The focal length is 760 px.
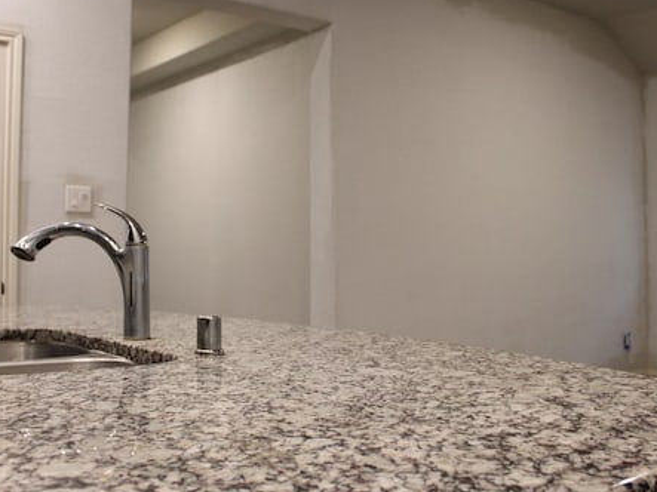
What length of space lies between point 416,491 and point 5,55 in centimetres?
297

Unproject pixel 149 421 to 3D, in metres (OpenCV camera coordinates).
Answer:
(-0.15, 0.15, 0.66)

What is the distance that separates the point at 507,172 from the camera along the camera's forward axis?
481 cm

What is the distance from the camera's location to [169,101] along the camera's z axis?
18.7ft

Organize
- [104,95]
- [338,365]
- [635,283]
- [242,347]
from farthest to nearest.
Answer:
1. [635,283]
2. [104,95]
3. [242,347]
4. [338,365]

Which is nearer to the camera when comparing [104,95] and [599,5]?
[104,95]

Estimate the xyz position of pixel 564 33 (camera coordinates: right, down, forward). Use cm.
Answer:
(163, -147, 521)

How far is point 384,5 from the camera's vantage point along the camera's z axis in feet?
13.8

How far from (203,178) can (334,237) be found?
163 cm

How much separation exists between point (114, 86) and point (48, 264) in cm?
80

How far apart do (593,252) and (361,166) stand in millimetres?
2181

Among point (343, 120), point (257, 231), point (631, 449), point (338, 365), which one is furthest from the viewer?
point (257, 231)

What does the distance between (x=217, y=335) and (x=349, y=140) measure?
300 centimetres

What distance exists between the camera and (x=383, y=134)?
4.18 m

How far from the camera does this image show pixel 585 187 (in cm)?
532

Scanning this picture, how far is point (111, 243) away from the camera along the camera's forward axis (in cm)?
129

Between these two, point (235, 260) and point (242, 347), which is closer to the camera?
point (242, 347)

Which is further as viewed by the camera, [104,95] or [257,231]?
[257,231]

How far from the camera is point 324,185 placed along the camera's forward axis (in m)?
4.01

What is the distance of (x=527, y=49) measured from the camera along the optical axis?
4.95 m

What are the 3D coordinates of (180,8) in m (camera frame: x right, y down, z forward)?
(-0.96, -1.54, 4.89)

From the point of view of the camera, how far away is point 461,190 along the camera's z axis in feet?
14.9

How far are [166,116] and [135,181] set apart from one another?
1.98 feet
